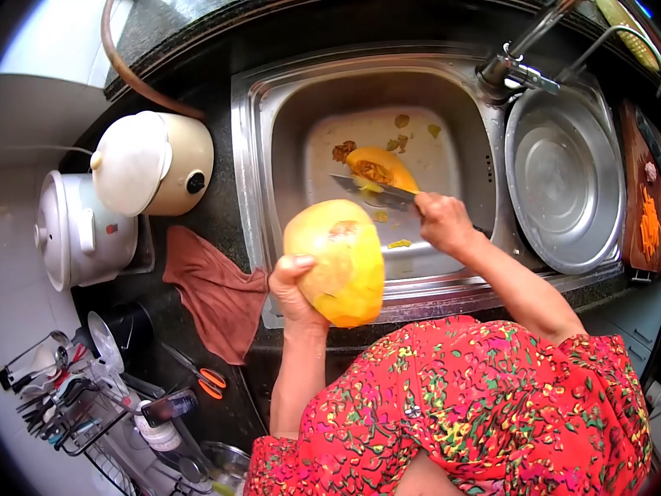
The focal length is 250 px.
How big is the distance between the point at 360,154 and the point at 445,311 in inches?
12.72

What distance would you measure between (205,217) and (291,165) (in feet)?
0.642

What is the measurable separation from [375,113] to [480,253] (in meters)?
0.365

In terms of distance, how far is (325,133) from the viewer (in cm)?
50.8

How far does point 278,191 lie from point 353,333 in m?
0.268

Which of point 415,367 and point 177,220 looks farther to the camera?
point 177,220

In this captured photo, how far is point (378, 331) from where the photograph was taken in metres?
0.386

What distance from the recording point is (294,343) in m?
0.271

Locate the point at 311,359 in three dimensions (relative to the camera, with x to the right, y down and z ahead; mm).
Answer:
(-23, 131, 278)

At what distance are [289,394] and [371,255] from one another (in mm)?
203

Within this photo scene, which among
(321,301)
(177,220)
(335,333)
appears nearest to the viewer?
(321,301)

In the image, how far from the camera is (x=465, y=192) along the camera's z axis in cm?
46.5

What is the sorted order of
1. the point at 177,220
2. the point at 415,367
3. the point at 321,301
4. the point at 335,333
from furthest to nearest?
the point at 177,220, the point at 335,333, the point at 321,301, the point at 415,367

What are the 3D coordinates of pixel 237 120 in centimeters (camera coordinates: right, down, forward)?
(-15.8, -21.2, 36.7)

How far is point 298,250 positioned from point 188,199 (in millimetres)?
246

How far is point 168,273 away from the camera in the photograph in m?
0.423

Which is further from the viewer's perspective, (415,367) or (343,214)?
(343,214)

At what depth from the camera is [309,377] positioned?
0.280 m

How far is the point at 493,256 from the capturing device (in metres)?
0.284

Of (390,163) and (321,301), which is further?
(390,163)

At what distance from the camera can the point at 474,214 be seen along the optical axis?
0.465 metres

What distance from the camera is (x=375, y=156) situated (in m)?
0.473

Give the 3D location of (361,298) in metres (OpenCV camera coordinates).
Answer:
(0.031, 0.049, 0.245)
